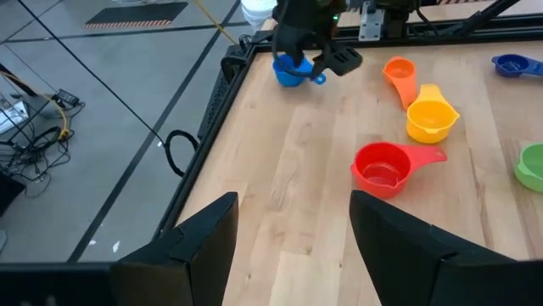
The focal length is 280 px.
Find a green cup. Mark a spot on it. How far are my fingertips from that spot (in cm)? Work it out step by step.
Where the fingertips would meet: pixel (299, 203), depth ≈ 11.0 cm
Green cup: pixel (529, 169), depth ≈ 38.4 cm
Ahead = object depth − fingertip depth = 38.4 − 11.0 = 27.4 cm
Right of the fingertips ≈ 35.2 cm
Down from the fingertips ≈ 0.1 cm
Total distance = √(ahead² + right² + down²) = √(27.4² + 35.2² + 0.1²) = 44.6 cm
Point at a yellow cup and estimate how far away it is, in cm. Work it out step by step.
Location: (433, 116)
Edges: (415, 139), (442, 97)
Size in pixels = √((442 − 415)² + (139 − 97)²) = 50 px
Real size ≈ 8.6 cm
Depth = focal length × real size ÷ size in pixels = 280 × 8.6 ÷ 50 = 48.2 cm
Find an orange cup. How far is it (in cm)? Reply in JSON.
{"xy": [399, 70], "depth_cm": 58.5}
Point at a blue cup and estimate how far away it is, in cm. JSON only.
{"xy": [285, 81], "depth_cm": 65.6}
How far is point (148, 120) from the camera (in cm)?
221.9
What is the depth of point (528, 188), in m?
0.408
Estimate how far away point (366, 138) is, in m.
0.528
